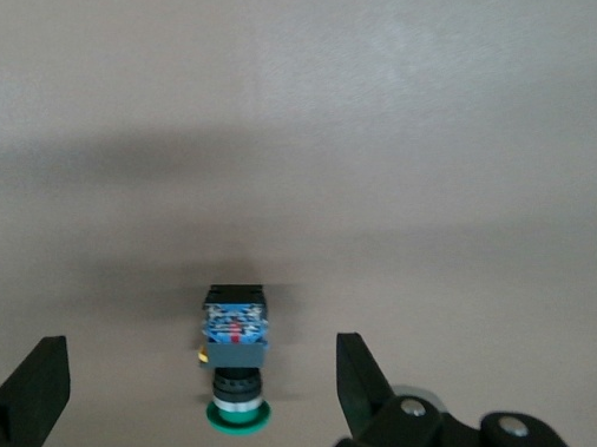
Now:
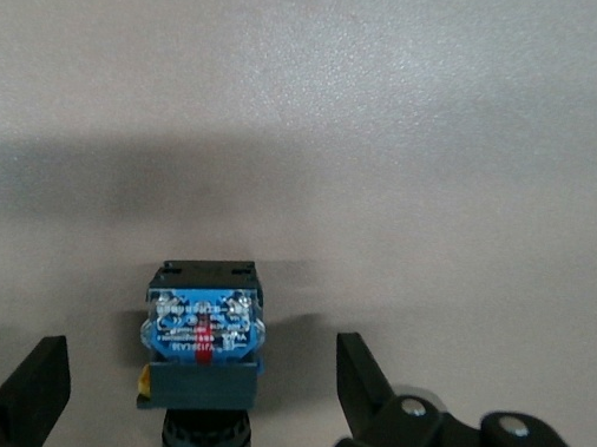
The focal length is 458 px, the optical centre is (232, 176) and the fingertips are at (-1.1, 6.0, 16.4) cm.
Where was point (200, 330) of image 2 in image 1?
[233, 325]
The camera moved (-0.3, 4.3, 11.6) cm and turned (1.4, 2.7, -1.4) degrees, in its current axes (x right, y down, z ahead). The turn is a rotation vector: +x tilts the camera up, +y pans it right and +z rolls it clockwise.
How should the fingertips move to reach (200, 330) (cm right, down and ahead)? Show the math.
In image 1: (233, 325)
Lens distortion: small
With the camera's turn undone = (233, 325) rotated by (-1.4, -2.7, 1.4) degrees = (208, 337)
Disparity in x = 208 - 200 = 8 px, too small to triangulate
Depth by eye ~ 12.5 cm
Right of the camera = (x - centre x) * depth / focal length = (200 - 232) * 12.5 / 458 = -0.9 cm
Down from the camera = (y - centre y) * depth / focal length = (330 - 176) * 12.5 / 458 = 4.2 cm
From the fingertips = (right, down, depth) - fingertips = (-0.9, 4.2, 12.5) - (-1.1, 6.0, 16.4) = (0.2, -1.8, -3.9) cm
Would closing now pinch that exact spot? no
